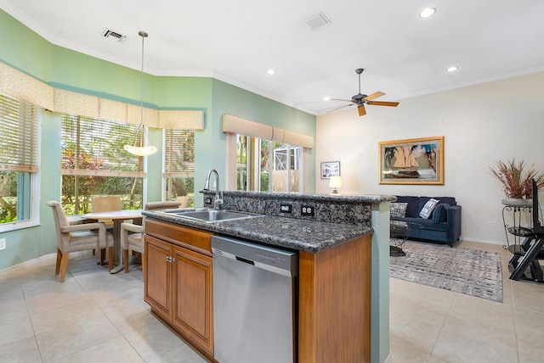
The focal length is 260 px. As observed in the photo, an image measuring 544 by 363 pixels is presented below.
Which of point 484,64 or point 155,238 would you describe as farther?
point 484,64

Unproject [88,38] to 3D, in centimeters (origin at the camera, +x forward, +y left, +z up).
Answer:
(363, 256, 201)

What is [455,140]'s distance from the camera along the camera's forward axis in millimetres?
4988

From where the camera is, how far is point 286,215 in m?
1.86

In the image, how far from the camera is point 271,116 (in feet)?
19.2

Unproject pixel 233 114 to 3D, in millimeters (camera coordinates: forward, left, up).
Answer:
(4996, 744, 1300)

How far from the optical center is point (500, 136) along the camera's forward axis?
456 centimetres

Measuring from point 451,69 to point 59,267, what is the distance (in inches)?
253

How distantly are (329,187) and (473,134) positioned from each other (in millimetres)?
3158

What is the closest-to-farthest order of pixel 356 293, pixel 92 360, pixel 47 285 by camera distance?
pixel 356 293 < pixel 92 360 < pixel 47 285

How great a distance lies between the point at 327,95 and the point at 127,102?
3.98 meters

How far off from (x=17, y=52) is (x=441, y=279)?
5.73m

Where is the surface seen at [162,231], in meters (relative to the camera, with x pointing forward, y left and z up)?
(1.99, 0.84, -0.38)

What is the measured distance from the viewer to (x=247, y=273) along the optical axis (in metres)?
1.31

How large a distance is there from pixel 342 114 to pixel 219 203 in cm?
511

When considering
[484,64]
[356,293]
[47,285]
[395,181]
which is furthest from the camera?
[395,181]

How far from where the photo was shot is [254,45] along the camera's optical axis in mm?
3803

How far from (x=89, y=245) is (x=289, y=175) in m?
4.56

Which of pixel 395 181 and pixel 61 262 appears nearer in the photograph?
pixel 61 262

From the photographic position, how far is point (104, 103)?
4.00 m

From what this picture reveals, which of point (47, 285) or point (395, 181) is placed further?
point (395, 181)

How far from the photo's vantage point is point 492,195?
461cm

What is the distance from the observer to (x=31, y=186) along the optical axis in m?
3.47
